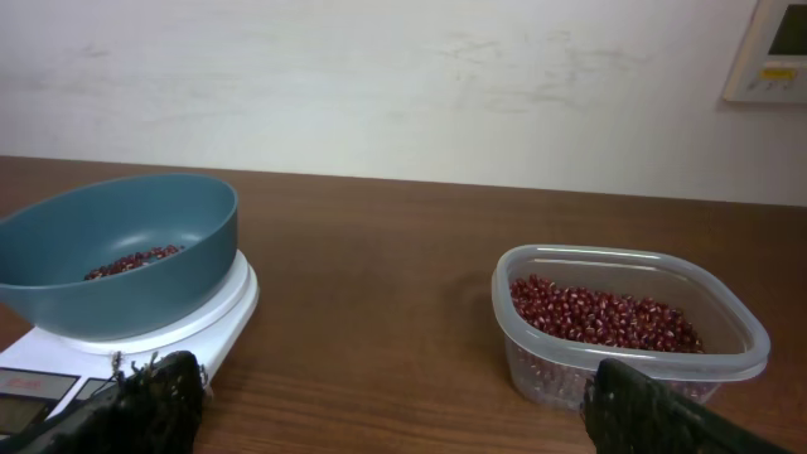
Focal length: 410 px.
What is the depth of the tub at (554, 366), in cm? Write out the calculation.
Actual size ~ 15.8 cm
Edges: (501, 329), (764, 329)
Apparent size = 764 - 501 = 263 px
Distance = focal length * actual size / apparent size = 410 * 15.8 / 263 = 24.6 cm
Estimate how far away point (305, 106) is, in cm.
59.8
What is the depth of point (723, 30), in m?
0.48
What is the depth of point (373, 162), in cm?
62.7
